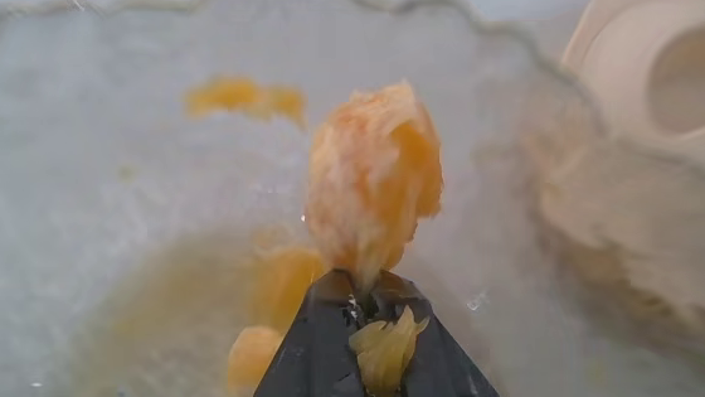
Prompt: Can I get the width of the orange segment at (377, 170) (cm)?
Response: 3.3 centimeters.

